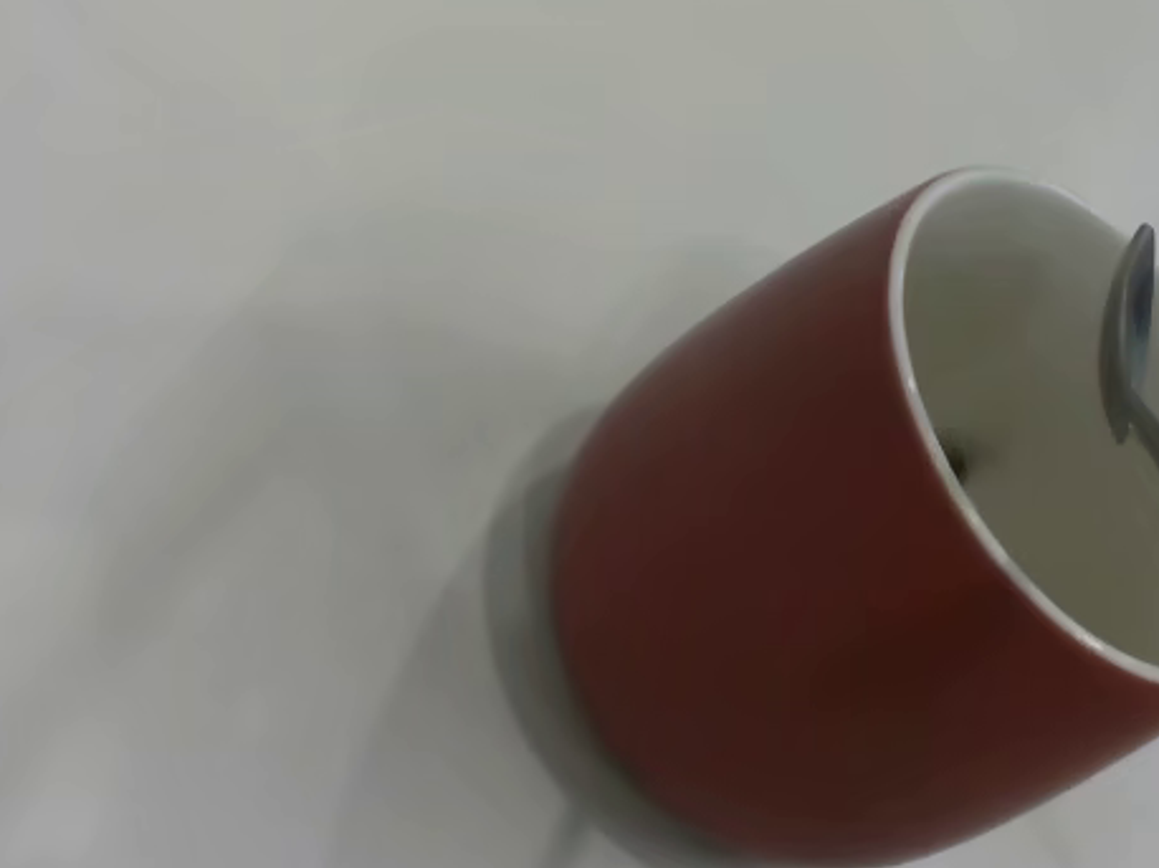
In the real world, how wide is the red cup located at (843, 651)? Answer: approx. 0.099 meters
